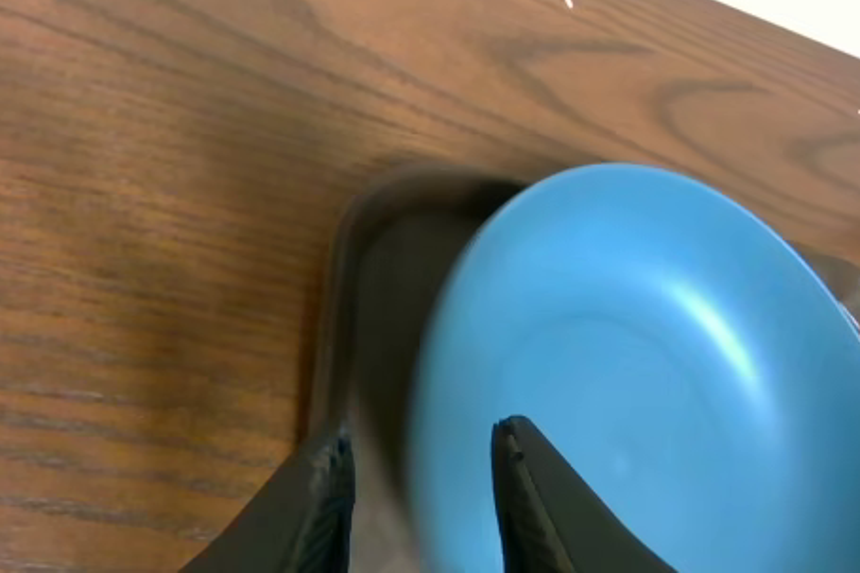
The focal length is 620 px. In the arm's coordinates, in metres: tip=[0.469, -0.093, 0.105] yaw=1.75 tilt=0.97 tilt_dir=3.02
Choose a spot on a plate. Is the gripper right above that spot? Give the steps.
Plate: pixel (639, 326)
Going straight down, the gripper lands at: (280, 488)
Error right in the picture ≈ 0.132 m
Error up in the picture ≈ 0.062 m
Picture right, in the arm's axes = (cos(yaw), sin(yaw)) = (cos(1.75), sin(1.75)) = (-0.178, 0.984)
Picture up, in the arm's axes = (-sin(yaw), cos(yaw)) = (-0.984, -0.178)
Move = error right × picture right + error up × picture up = 0.132 × (-0.178, 0.984) + 0.062 × (-0.984, -0.178) = (-0.085, 0.119) m
Goal = tip + move = (0.469, -0.093) + (-0.085, 0.119) = (0.384, 0.026) m
Length of the move = √((-0.085)² + 0.119²) = 0.146 m
Lined up (within 0.02 m)? 0.146 ≥ 0.02, so no
